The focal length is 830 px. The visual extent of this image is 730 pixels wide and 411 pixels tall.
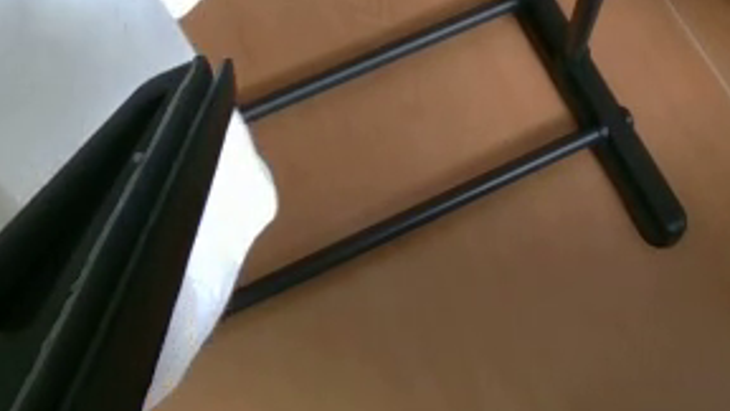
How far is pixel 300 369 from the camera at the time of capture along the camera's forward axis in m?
0.772

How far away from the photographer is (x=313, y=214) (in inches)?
32.13

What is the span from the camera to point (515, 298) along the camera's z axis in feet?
2.528

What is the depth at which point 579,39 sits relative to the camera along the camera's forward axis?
2.493ft

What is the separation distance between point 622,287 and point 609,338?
0.161ft

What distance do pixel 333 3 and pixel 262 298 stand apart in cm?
32.7

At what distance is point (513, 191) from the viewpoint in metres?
0.804

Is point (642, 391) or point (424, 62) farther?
point (424, 62)

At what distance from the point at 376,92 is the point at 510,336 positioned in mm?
280

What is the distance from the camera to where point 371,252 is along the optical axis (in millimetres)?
799

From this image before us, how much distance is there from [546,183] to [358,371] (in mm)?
250

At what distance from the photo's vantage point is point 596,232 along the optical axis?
0.781m

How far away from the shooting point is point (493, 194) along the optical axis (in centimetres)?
80.4

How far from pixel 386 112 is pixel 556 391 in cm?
31.6

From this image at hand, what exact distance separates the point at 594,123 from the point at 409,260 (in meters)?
0.224

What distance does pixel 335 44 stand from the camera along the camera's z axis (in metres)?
0.876

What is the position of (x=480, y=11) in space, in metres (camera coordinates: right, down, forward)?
(0.120, -0.202, 0.840)

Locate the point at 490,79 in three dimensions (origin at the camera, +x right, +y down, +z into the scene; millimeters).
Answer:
(131, -130, 844)

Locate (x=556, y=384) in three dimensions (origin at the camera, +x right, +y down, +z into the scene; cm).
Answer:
(17.2, 15.9, 74.3)
